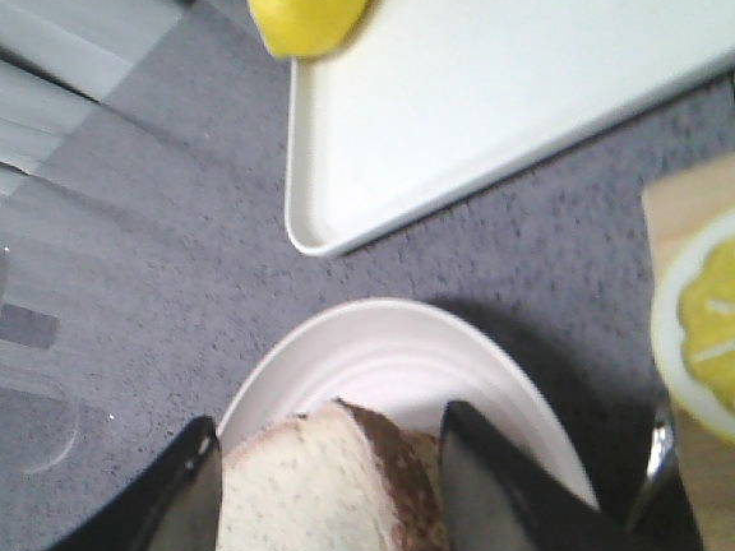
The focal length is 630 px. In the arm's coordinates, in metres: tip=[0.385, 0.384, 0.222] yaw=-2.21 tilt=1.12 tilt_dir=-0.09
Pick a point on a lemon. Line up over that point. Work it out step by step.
Lemon: pixel (299, 24)
Spot straight below the gripper: (606, 518)
Offset right in the image ≈ -0.083 m
Offset up in the image ≈ 0.250 m
Image right, in the arm's axes = (cos(yaw), sin(yaw)) = (cos(-2.21), sin(-2.21)) = (-0.597, -0.803)
Image up, in the arm's axes = (-sin(yaw), cos(yaw)) = (0.803, -0.597)
Move = offset right × image right + offset up × image up = -0.083 × (-0.597, -0.803) + 0.250 × (0.803, -0.597) = (0.250, -0.083) m
New position = tip + move = (0.385, 0.384) + (0.250, -0.083) = (0.635, 0.301) m
Length of the move = √(0.250² + (-0.083)²) = 0.263 m
Lined up before the move (within 0.02 m)? 0.263 ≥ 0.02, so no
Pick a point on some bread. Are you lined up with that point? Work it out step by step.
Bread: pixel (331, 513)
Spot straight below the gripper: (606, 518)
Offset right in the image ≈ -0.049 m
Offset up in the image ≈ 0.001 m
Image right, in the arm's axes = (cos(yaw), sin(yaw)) = (cos(-2.21), sin(-2.21)) = (-0.597, -0.803)
Image up, in the arm's axes = (-sin(yaw), cos(yaw)) = (0.803, -0.597)
Move = offset right × image right + offset up × image up = -0.049 × (-0.597, -0.803) + 0.001 × (0.803, -0.597) = (0.030, 0.039) m
New position = tip + move = (0.385, 0.384) + (0.030, 0.039) = (0.415, 0.423) m
Length of the move = √(0.030² + 0.039²) = 0.049 m
Lined up (within 0.02 m)? 0.049 ≥ 0.02, so no
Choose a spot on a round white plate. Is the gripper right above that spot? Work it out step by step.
Round white plate: pixel (398, 357)
Spot straight below the gripper: (606, 518)
Offset right in the image ≈ -0.059 m
Offset up in the image ≈ 0.063 m
Image right, in the arm's axes = (cos(yaw), sin(yaw)) = (cos(-2.21), sin(-2.21)) = (-0.597, -0.803)
Image up, in the arm's axes = (-sin(yaw), cos(yaw)) = (0.803, -0.597)
Move = offset right × image right + offset up × image up = -0.059 × (-0.597, -0.803) + 0.063 × (0.803, -0.597) = (0.086, 0.010) m
New position = tip + move = (0.385, 0.384) + (0.086, 0.010) = (0.471, 0.394) m
Length of the move = √(0.086² + 0.010²) = 0.087 m
Lined up (within 0.02 m)? 0.087 ≥ 0.02, so no
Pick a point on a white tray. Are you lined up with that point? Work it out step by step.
White tray: pixel (452, 89)
Spot straight below the gripper: (606, 518)
Offset right in the image ≈ -0.024 m
Offset up in the image ≈ 0.184 m
Image right, in the arm's axes = (cos(yaw), sin(yaw)) = (cos(-2.21), sin(-2.21)) = (-0.597, -0.803)
Image up, in the arm's axes = (-sin(yaw), cos(yaw)) = (0.803, -0.597)
Move = offset right × image right + offset up × image up = -0.024 × (-0.597, -0.803) + 0.184 × (0.803, -0.597) = (0.162, -0.091) m
New position = tip + move = (0.385, 0.384) + (0.162, -0.091) = (0.547, 0.293) m
Length of the move = √(0.162² + (-0.091)²) = 0.186 m
Lined up (within 0.02 m)? 0.186 ≥ 0.02, so no
